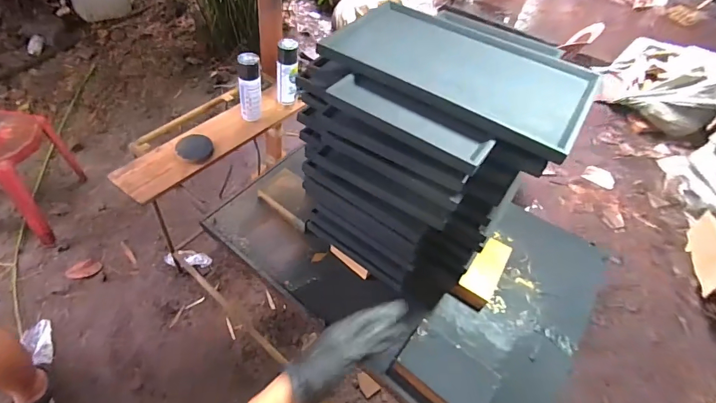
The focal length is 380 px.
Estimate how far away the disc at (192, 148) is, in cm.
112.1
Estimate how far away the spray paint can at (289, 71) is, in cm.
121.4
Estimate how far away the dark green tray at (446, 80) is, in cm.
62.1
